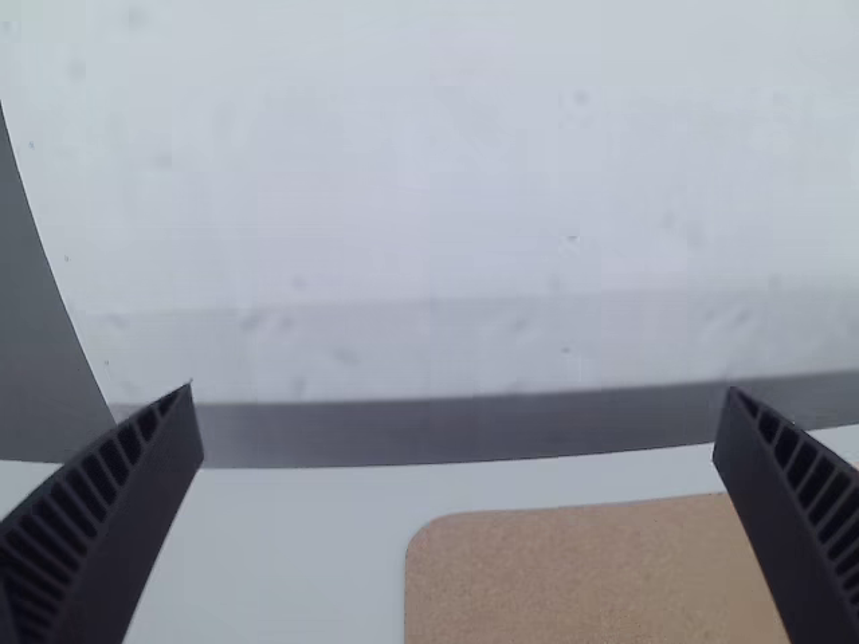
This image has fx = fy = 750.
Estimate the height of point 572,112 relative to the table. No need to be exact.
around 14 cm
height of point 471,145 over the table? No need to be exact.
around 11 cm
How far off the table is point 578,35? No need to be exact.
around 22 cm
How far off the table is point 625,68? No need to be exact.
around 19 cm
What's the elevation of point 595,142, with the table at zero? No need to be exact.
around 11 cm
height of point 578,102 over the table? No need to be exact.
around 15 cm
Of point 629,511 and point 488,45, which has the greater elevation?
point 488,45
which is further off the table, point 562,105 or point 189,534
point 562,105
